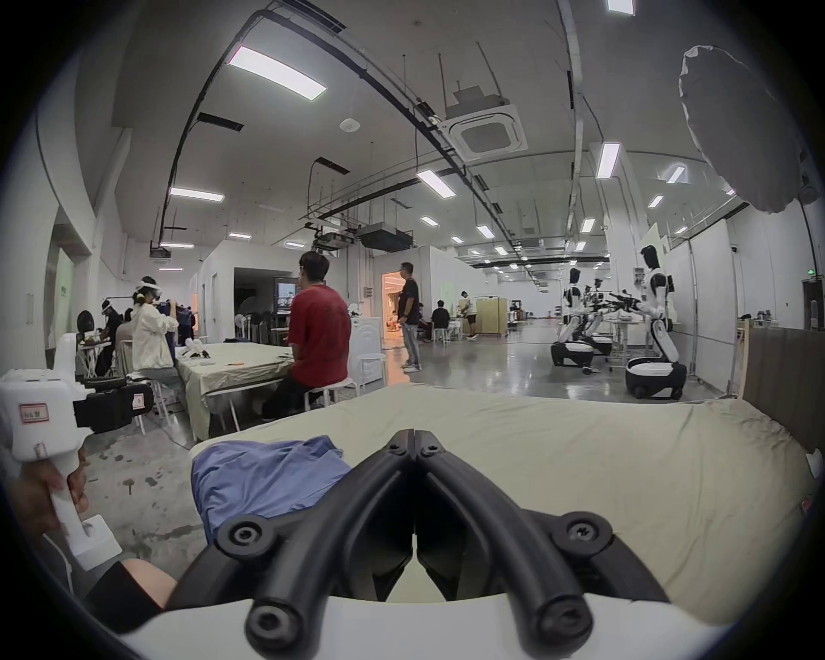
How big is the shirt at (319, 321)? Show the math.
True span: about 63.0 cm
Edge pixels: (314, 387), (323, 284)
Span in pixels = sqrt((323 - 314)^2 + (387 - 284)^2) = 103 px
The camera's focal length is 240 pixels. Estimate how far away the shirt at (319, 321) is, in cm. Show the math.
Depth = focal length * true span / span in pixels = 240 * 63.0 / 103 = 146.8 cm
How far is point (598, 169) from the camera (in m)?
3.018
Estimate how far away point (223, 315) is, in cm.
512.9
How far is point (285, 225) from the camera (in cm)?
775.5
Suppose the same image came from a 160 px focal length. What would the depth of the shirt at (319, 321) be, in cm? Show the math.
Depth = focal length * true span / span in pixels = 160 * 63.0 / 103 = 97.9 cm
